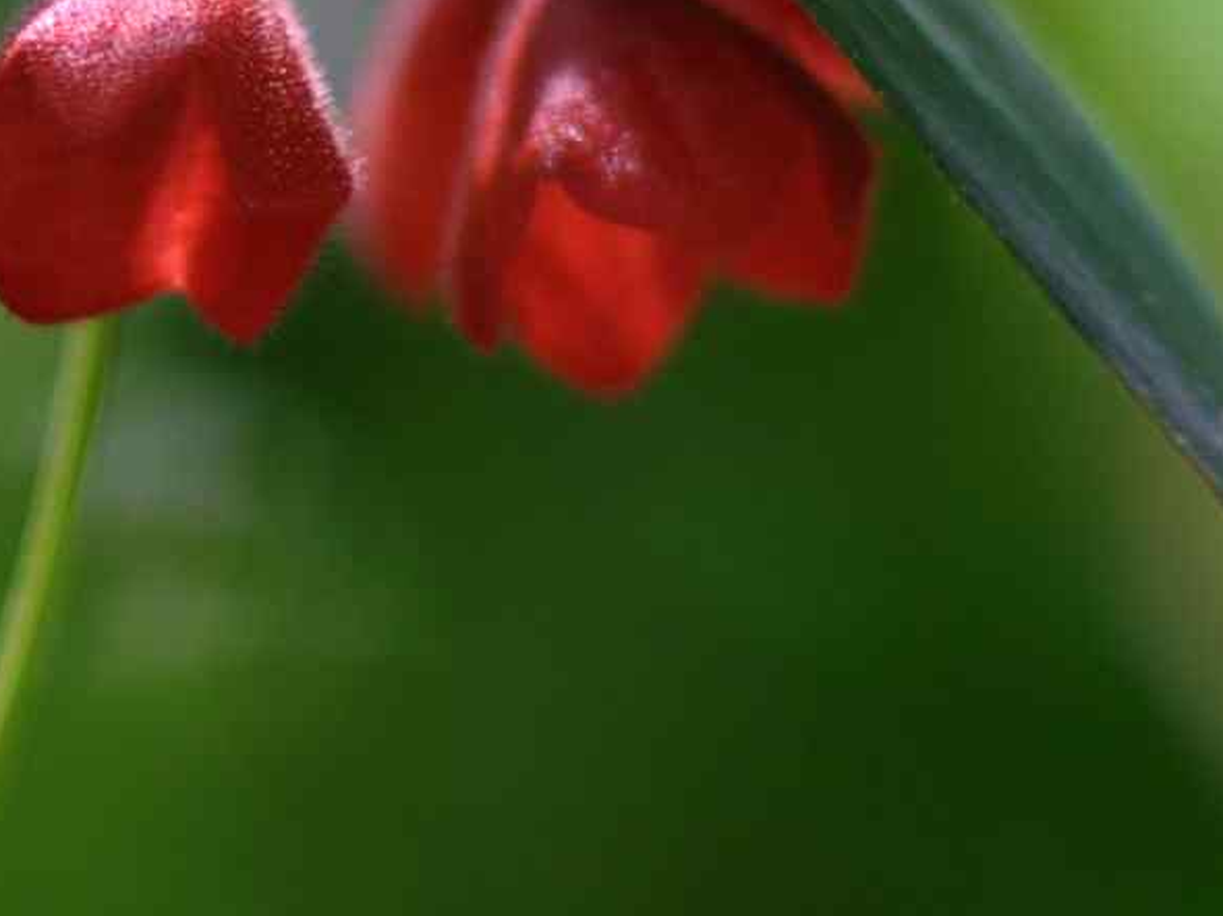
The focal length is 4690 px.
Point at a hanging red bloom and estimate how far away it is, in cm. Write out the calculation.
Location: (643, 173)
Opposite edges: (450, 307), (799, 63)
Span in the image = √((799 - 450)² + (307 - 63)²) = 426 px
Real span ≈ 1.4 cm
Depth = focal length × real span / span in the image = 4690 × 1.4 / 426 = 15.4 cm
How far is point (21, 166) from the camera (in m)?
0.149
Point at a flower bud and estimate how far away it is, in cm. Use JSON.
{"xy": [152, 139], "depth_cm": 14.9}
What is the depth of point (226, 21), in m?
0.151
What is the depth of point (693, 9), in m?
0.158
